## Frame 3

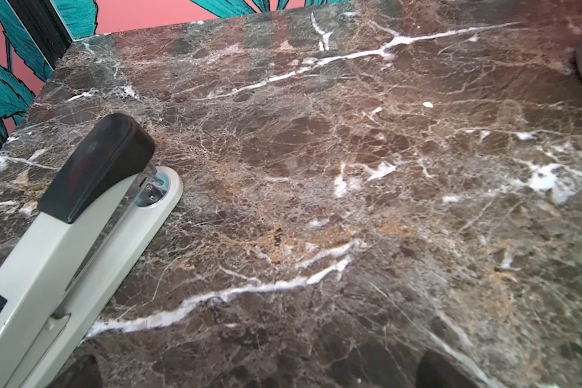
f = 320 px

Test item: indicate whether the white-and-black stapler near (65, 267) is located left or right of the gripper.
left
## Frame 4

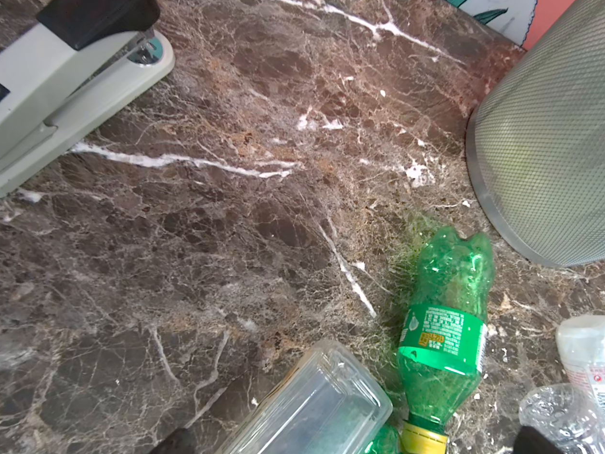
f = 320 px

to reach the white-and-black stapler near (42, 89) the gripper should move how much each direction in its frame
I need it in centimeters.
16.9 to the left, then 8.5 up, then 14.2 forward
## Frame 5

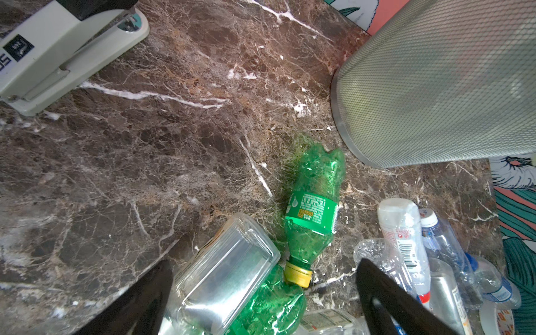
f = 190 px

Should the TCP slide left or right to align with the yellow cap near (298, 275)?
right
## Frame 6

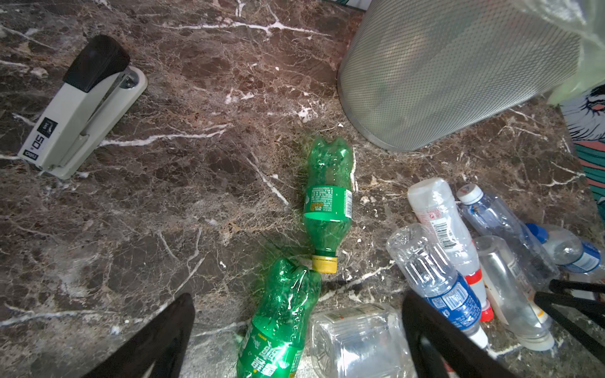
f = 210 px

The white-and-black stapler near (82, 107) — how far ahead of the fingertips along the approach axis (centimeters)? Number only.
17.4
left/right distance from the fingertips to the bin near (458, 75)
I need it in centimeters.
16.3 to the right
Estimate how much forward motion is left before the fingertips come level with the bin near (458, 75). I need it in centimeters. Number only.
16.9
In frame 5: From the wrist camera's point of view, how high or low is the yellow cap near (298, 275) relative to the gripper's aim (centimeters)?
11.1 down
